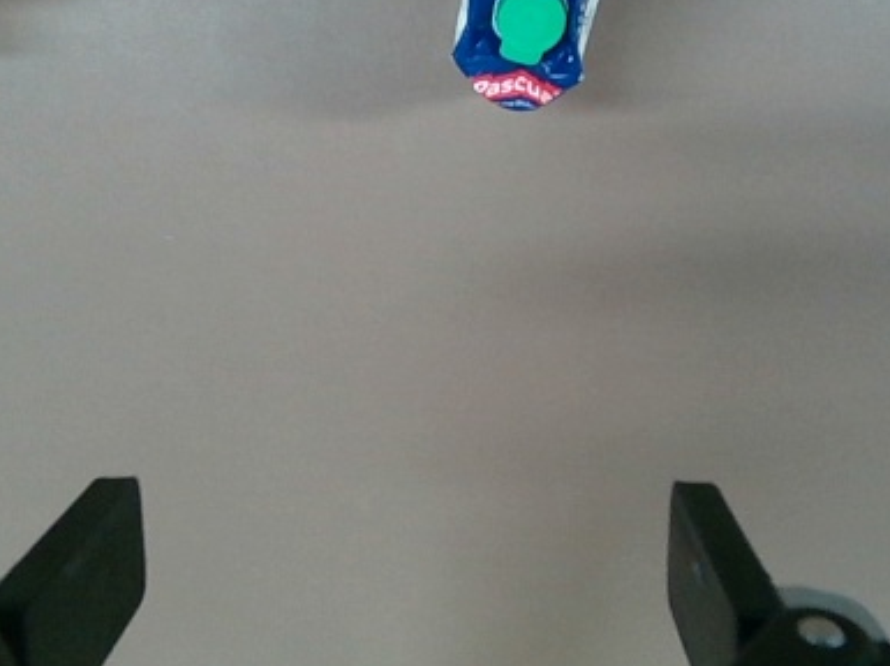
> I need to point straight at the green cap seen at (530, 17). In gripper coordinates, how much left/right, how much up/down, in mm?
Right: 40 millimetres and up: 122 millimetres
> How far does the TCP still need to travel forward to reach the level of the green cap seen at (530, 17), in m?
0.239 metres
